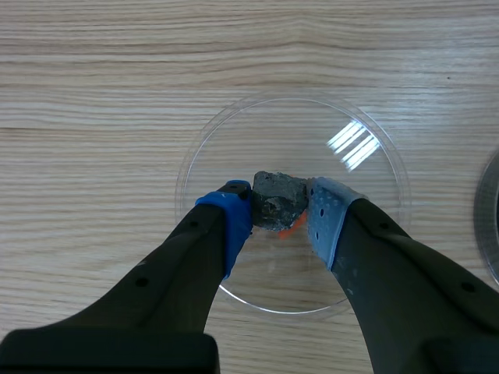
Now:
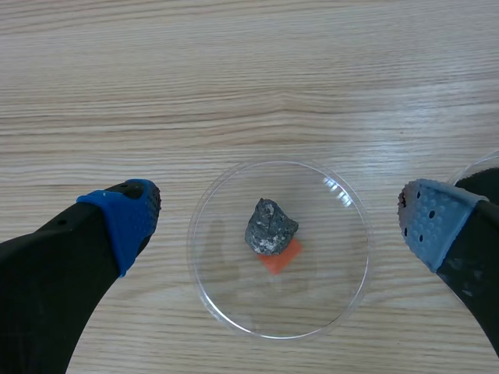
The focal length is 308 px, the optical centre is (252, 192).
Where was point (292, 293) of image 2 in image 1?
[298, 272]
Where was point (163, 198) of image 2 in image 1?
[142, 149]
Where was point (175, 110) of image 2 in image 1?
[160, 37]
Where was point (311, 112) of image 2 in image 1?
[334, 47]
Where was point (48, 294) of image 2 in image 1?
on the gripper
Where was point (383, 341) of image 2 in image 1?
hidden
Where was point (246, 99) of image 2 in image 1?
[251, 26]
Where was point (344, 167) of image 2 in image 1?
[371, 119]
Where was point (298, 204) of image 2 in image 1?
[310, 163]
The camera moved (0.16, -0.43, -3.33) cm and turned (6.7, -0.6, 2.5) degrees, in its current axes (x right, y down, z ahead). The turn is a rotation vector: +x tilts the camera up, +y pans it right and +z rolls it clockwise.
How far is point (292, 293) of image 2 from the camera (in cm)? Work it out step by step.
Match in image 1: (298, 272)
Lens distortion: small
Corrected for the turn = (298, 272) rotated by (-6.7, 0.6, -2.5) degrees = (308, 310)
Disparity in y = 310 - 293 = 17 px
Pixels from centre = 310 - 192 = 118 px
Depth = (focal length × move down - pixels from centre × move ahead) / disparity = (308 × (-0.43) - 118 × (-3.33)) / 17 = (-132.44 - (-392.94)) / 17 = 260.5 / 17 = 15.3 cm
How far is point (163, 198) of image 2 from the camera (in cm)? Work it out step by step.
Match in image 1: (142, 149)
Lens distortion: small
Corrected for the turn = (142, 149) rotated by (-6.7, 0.6, -2.5) degrees = (146, 190)
Disparity in x = 146 - 163 = -17 px
Pixels from centre = 146 - 252 = -106 px
Depth = (focal length × move right - pixels from centre × move ahead) / disparity = (308 × 0.16 - (-106) × (-3.33)) / (-17) = (49.28 - 352.98) / (-17) = -303.7 / (-17) = 17.9 cm
